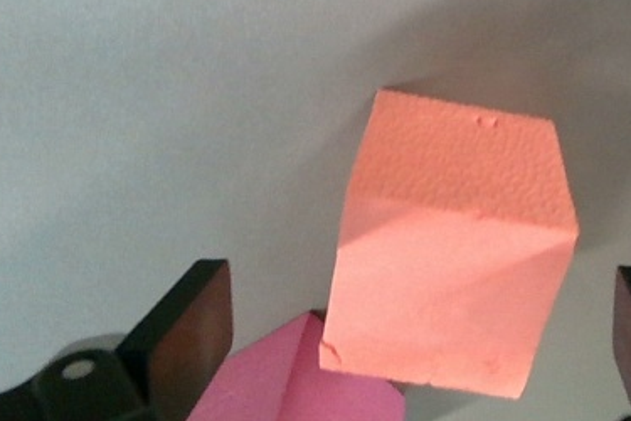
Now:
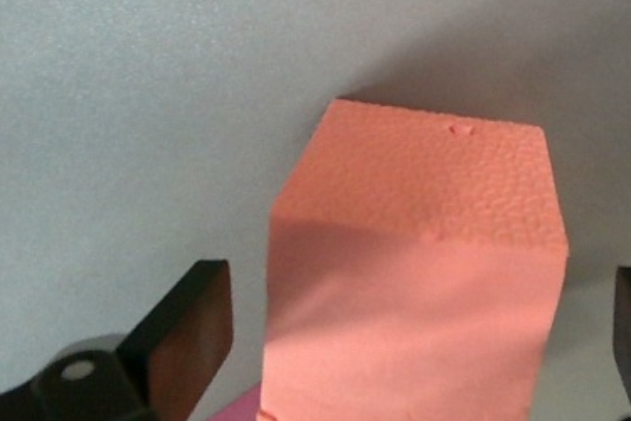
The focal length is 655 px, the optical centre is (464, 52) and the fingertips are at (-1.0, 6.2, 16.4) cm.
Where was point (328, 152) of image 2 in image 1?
[383, 139]
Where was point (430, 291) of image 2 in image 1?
[467, 257]
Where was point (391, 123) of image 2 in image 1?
[429, 114]
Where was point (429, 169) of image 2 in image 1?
[465, 157]
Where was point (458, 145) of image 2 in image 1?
[486, 136]
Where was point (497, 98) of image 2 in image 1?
[515, 90]
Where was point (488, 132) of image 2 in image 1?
[509, 124]
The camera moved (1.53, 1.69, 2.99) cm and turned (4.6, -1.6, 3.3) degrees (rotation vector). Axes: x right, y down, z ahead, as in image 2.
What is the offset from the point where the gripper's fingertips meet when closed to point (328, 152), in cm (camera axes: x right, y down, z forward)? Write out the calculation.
Match in image 1: (383, 139)
Lens distortion: small
Corrected for the turn = (383, 139) rotated by (-4.6, 1.6, -3.3) degrees = (407, 197)
Parallax in x = 407 - 328 = 79 px
Pixels from centre = 407 - 464 = -57 px
Depth = (focal length * move right - pixels from centre * move ahead) / parallax = (655 * 1.53 - (-57) * 2.99) / 79 = (1002.15 - (-170.43)) / 79 = 1172.58 / 79 = 14.8 cm
Right of the camera = (x - centre x) * depth / focal length = (328 - 464) * 14.8 / 655 = -3.1 cm
Down from the camera = (y - centre y) * depth / focal length = (152 - 52) * 14.8 / 655 = 2.3 cm
From the fingertips = (right, down, depth) - fingertips = (-3.1, 2.3, 14.8) - (-1.0, 6.2, 16.4) = (-2.1, -3.9, -1.6) cm
Would the fingertips close on that exact spot? no
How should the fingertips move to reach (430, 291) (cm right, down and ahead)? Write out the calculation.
Match in image 1: (467, 257)
Lens distortion: small
Corrected for the turn = (467, 257) rotated by (-4.6, 1.6, -3.3) degrees = (499, 315)
Parallax in x = 499 - 430 = 69 px
Pixels from centre = 499 - 464 = 35 px
Depth = (focal length * move right - pixels from centre * move ahead) / parallax = (655 * 1.53 - 35 * 2.99) / 69 = (1002.15 - 104.65) / 69 = 897.5 / 69 = 13.0 cm
Right of the camera = (x - centre x) * depth / focal length = (430 - 464) * 13.0 / 655 = -0.7 cm
Down from the camera = (y - centre y) * depth / focal length = (291 - 52) * 13.0 / 655 = 4.7 cm
From the fingertips = (right, down, depth) - fingertips = (-0.7, 4.7, 13.0) - (-1.0, 6.2, 16.4) = (0.3, -1.5, -3.4) cm
Would the fingertips close on that exact spot? maybe
